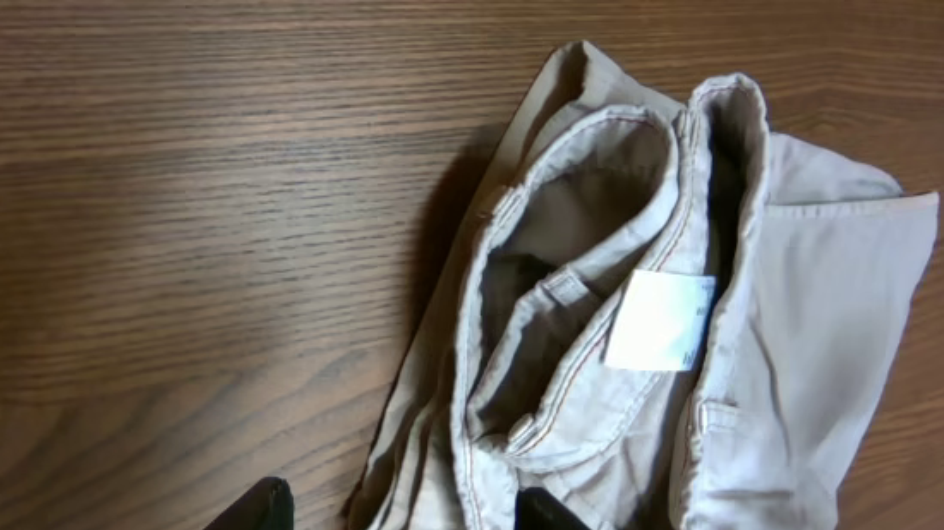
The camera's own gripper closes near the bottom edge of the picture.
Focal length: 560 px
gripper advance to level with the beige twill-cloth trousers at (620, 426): 4.3 inches
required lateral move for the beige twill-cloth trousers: right
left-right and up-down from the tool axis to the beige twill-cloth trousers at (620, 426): right by 3.4 inches and down by 2.7 inches
